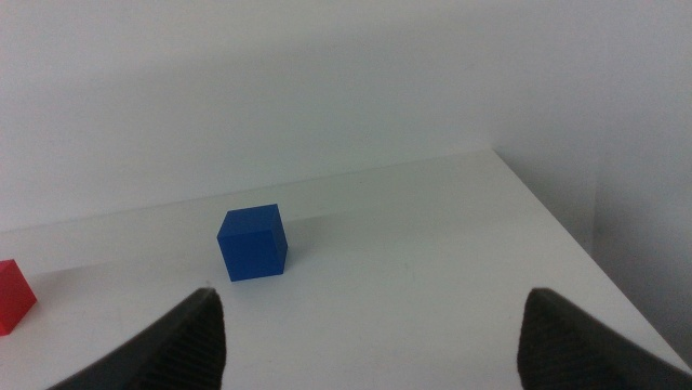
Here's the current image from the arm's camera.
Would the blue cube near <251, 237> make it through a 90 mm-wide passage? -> yep
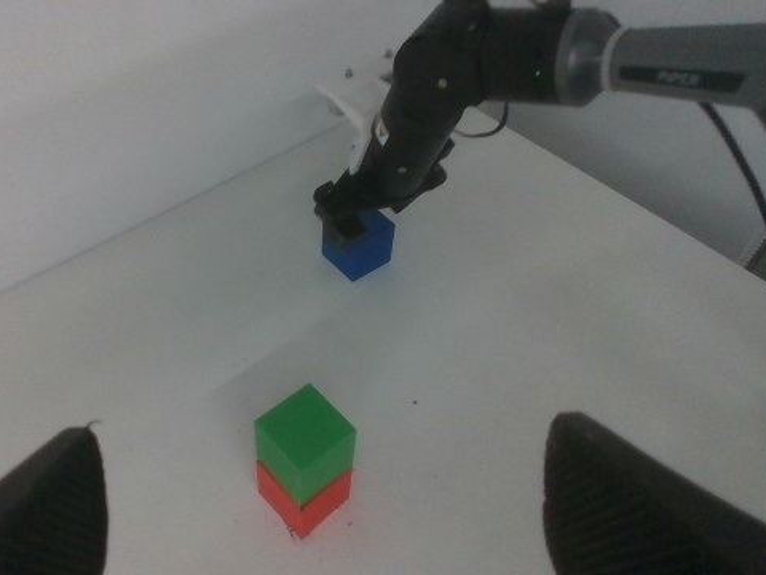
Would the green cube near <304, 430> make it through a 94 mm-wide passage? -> yep
